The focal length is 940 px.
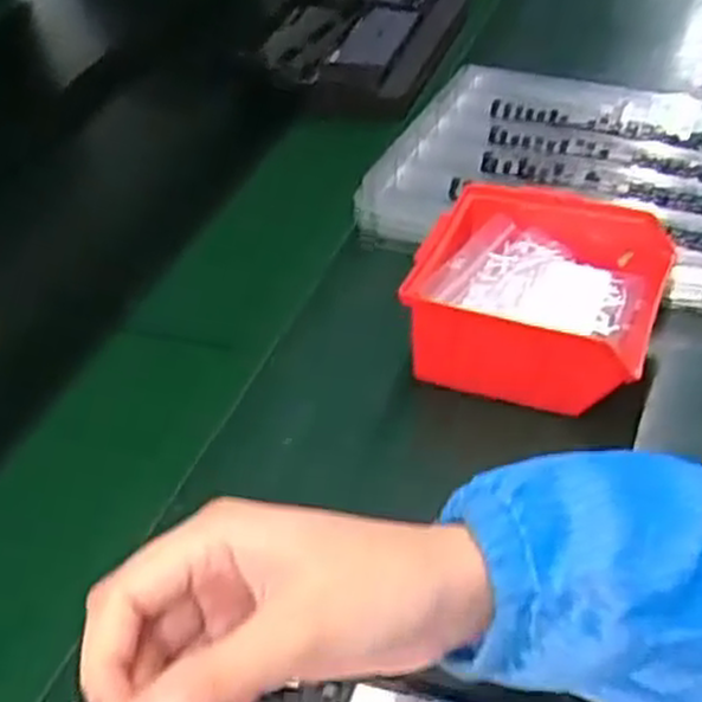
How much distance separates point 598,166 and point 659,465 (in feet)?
1.238

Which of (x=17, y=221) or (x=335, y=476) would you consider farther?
(x=17, y=221)

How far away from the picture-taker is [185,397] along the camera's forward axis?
1.858 feet

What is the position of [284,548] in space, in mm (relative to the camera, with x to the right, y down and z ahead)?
(-20, 60, 282)

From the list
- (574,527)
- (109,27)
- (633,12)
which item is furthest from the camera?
(109,27)

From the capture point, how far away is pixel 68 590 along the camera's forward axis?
458mm

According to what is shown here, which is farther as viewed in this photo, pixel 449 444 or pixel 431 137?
pixel 431 137

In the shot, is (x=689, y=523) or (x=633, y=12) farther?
(x=633, y=12)

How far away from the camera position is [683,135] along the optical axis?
712 mm

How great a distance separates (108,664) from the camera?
265mm

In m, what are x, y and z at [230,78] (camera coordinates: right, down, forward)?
(-0.101, -0.230, 0.807)

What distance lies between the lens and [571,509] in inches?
12.20

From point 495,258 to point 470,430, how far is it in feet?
0.339

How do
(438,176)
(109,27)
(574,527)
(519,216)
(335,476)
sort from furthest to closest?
(109,27), (438,176), (519,216), (335,476), (574,527)

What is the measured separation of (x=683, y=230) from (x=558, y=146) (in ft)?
0.454

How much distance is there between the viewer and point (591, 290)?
0.551 meters

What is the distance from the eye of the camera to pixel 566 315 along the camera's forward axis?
0.535 meters

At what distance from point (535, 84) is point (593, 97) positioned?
0.048 meters

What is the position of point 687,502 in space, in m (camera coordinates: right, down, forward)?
(0.119, 0.054, 0.324)

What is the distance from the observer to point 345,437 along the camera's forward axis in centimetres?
53.8

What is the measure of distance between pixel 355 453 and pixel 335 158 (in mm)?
327

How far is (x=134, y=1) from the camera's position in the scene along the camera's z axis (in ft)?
4.471

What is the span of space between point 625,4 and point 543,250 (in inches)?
28.84
